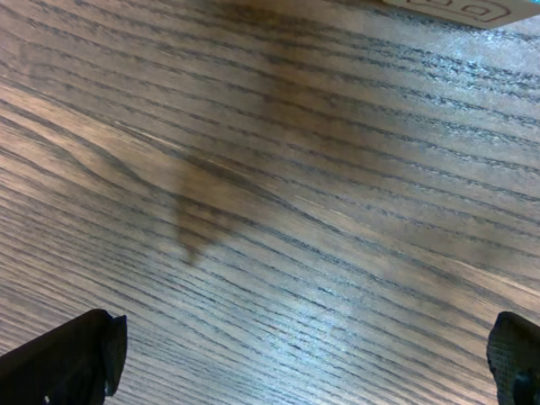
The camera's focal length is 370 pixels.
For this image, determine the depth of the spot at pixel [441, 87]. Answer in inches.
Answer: 3.7 in
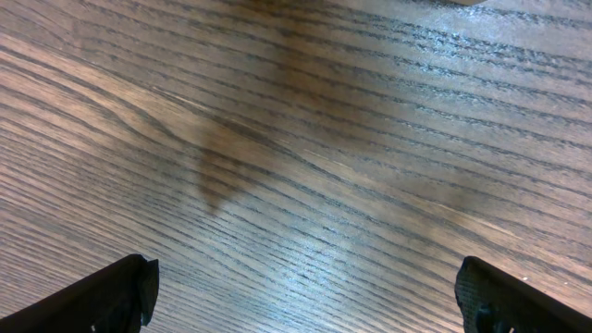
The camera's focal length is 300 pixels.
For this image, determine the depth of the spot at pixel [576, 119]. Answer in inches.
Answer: 3.7 in
